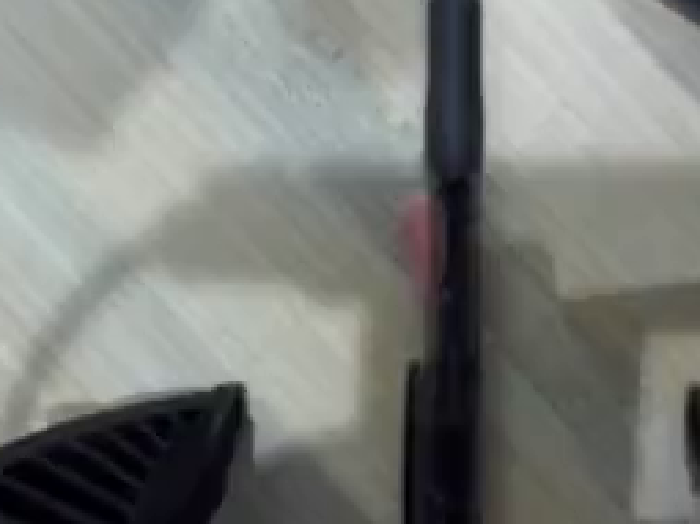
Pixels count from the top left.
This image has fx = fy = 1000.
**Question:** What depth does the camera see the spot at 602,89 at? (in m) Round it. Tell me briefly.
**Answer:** About 0.20 metres.

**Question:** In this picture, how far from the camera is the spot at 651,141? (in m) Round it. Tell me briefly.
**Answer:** Estimated at 0.20 metres.

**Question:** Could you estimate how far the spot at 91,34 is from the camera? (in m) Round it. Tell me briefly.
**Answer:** Around 0.21 metres.

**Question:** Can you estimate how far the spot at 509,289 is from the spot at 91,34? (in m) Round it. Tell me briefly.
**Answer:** About 0.10 metres.

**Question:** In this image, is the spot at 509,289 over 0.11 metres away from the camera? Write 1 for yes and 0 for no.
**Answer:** 1

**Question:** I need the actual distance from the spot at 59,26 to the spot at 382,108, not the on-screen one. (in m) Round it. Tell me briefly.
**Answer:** Roughly 0.07 metres.

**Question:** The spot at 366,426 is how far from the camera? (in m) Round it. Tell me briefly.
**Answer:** Estimated at 0.21 metres.

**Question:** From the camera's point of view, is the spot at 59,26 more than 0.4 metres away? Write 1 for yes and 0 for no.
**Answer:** 0

